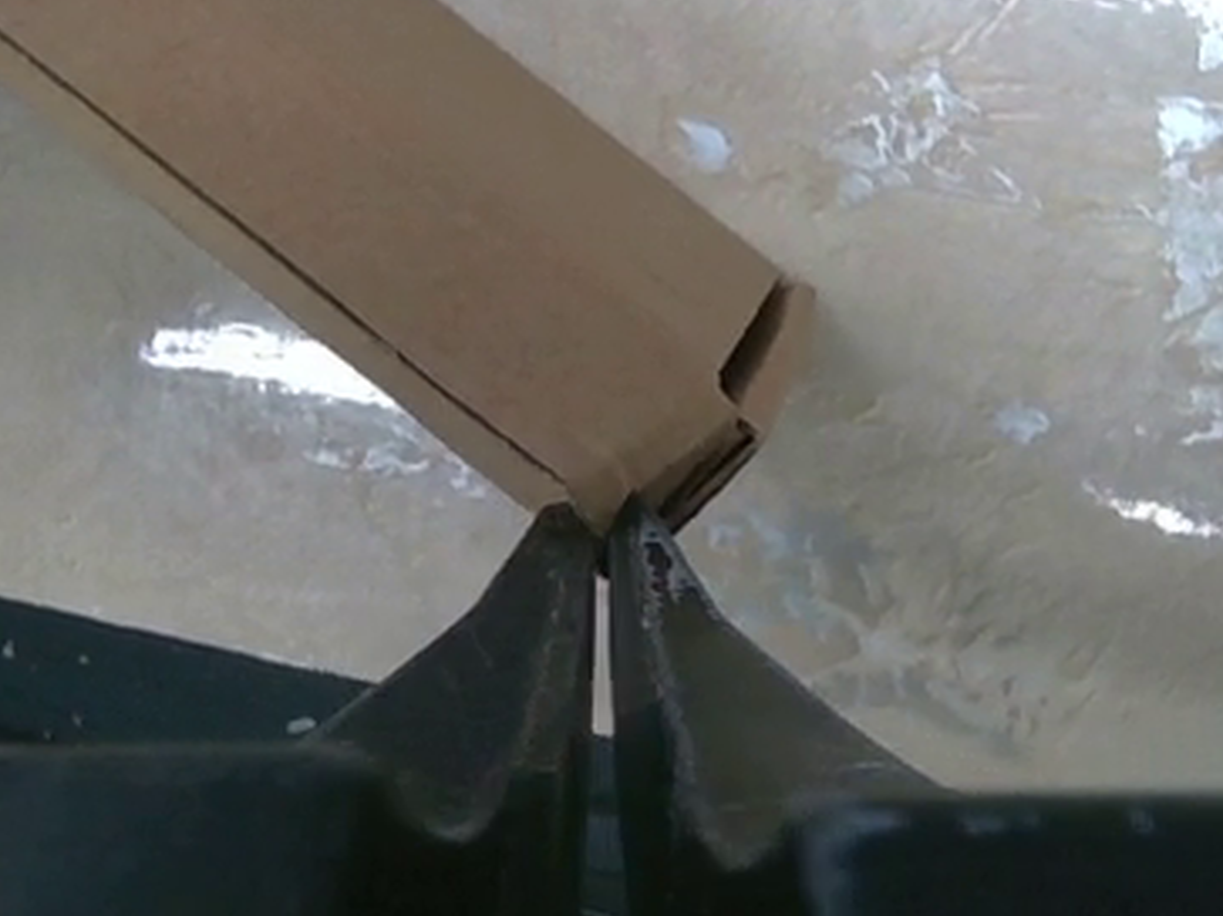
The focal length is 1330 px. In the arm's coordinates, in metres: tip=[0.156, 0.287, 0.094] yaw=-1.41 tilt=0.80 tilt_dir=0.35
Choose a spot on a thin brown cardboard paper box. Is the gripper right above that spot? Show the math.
Thin brown cardboard paper box: at (385, 173)
Spot straight below the gripper: (597, 536)
Error right in the picture ≈ -0.023 m
Error up in the picture ≈ 0.041 m
Picture right, in the arm's axes = (cos(yaw), sin(yaw)) = (cos(-1.41), sin(-1.41)) = (0.160, -0.987)
Picture up, in the arm's axes = (-sin(yaw), cos(yaw)) = (0.987, 0.160)
Move = error right × picture right + error up × picture up = -0.023 × (0.160, -0.987) + 0.041 × (0.987, 0.160) = (0.037, 0.029) m
Goal = tip + move = (0.156, 0.287) + (0.037, 0.029) = (0.193, 0.316) m
Length of the move = √(0.037² + 0.029²) = 0.047 m
Lined up (within 0.02 m)? 0.047 ≥ 0.02, so no
